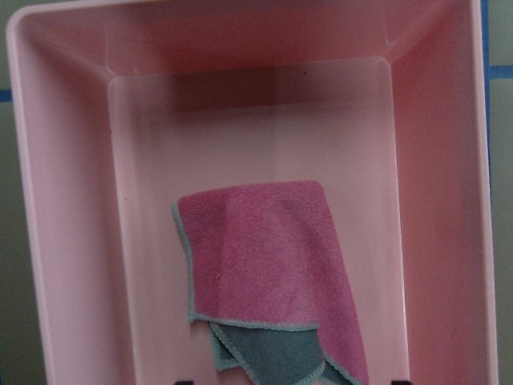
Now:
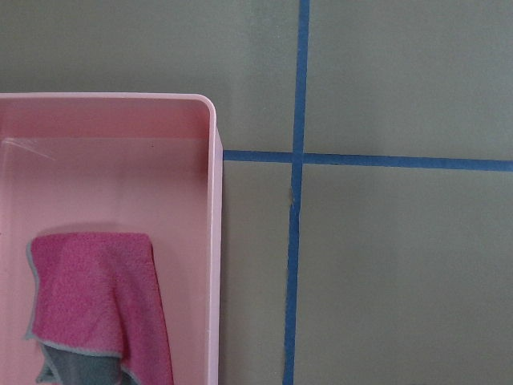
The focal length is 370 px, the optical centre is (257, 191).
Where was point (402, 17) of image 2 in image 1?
out of view
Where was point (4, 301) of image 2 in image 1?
[142, 282]
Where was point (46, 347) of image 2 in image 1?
[223, 328]
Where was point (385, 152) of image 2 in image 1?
out of view
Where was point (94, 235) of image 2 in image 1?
[262, 187]
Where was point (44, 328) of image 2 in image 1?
[221, 305]
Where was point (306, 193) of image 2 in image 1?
[496, 114]
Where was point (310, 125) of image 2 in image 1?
[494, 31]
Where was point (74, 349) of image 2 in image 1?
[275, 325]
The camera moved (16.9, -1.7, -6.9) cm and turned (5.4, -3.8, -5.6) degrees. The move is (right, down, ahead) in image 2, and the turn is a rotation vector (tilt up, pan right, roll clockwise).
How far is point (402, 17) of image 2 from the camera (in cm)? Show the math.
Match in image 1: out of view, so can't triangulate
Estimated depth ≈ 36.5 cm
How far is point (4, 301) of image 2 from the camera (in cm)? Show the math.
Match in image 1: (142, 282)
Lens distortion: small
With the camera's turn undone = (142, 282) rotated by (-5.4, 3.8, 5.6) degrees = (156, 307)
Parallax in x = 156 − 4 = 152 px
Pixels from centre = 156 − 257 = -101 px
Depth = (focal length × move right − pixels from centre × move ahead) / parallax = (370 × 16.9 − (-101) × (-6.9)) / 152 = (6253 − 696.9) / 152 = 5556.1 / 152 = 36.6 cm
